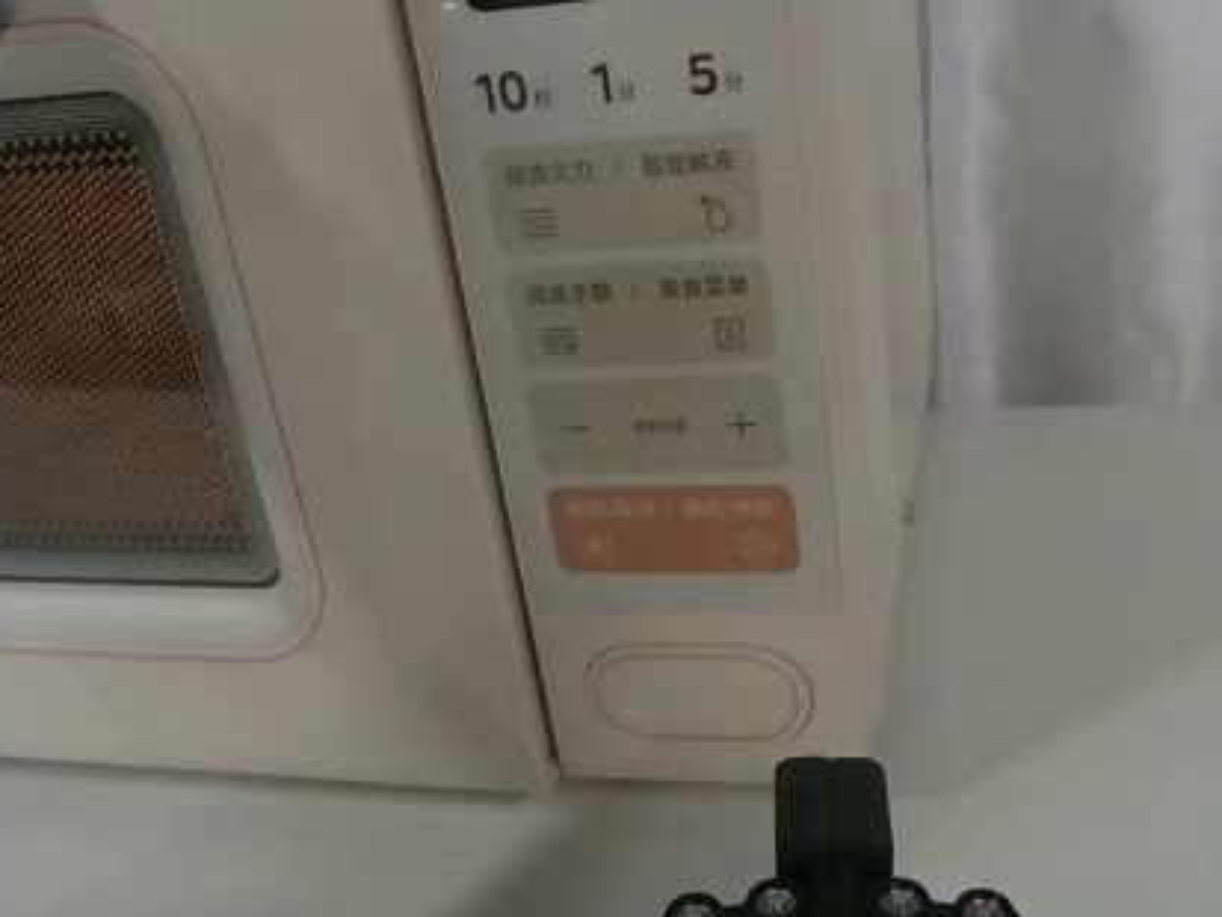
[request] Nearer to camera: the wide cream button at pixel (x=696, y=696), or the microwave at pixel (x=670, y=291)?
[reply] Comparing the wide cream button at pixel (x=696, y=696) and the microwave at pixel (x=670, y=291), the smaller distance from the camera belongs to the microwave.
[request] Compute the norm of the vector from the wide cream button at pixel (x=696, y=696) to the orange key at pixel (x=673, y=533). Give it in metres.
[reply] Between the wide cream button at pixel (x=696, y=696) and the orange key at pixel (x=673, y=533), the distance is 0.05 m.
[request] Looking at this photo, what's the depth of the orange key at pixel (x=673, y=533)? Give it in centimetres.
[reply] The distance between the lens and the orange key at pixel (x=673, y=533) is 27 cm.
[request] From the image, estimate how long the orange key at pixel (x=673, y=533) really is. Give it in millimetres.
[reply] The longest visible dimension of the orange key at pixel (x=673, y=533) is 58 mm.
